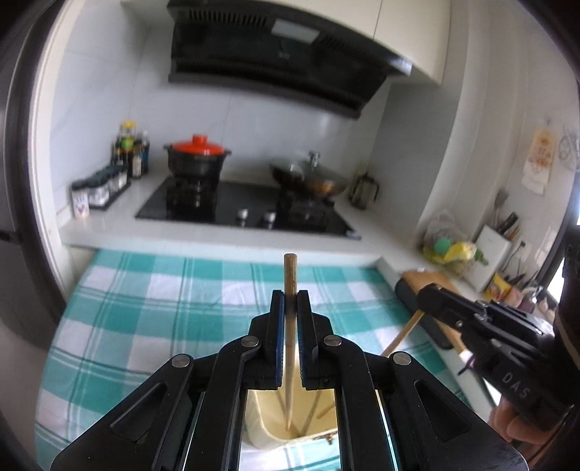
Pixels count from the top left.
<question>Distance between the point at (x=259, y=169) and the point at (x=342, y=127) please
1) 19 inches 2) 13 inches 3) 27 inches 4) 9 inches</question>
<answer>1) 19 inches</answer>
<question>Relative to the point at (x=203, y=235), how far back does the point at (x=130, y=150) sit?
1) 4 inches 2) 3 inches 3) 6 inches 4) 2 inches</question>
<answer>3) 6 inches</answer>
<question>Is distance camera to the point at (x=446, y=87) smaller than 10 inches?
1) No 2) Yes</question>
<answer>1) No</answer>
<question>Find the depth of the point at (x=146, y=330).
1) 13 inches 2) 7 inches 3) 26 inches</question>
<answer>1) 13 inches</answer>
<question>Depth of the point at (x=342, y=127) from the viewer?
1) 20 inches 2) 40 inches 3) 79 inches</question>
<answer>2) 40 inches</answer>
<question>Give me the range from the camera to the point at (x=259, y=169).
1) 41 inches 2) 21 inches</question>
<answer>1) 41 inches</answer>
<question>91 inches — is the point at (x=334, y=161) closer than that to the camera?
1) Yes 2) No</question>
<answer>1) Yes</answer>
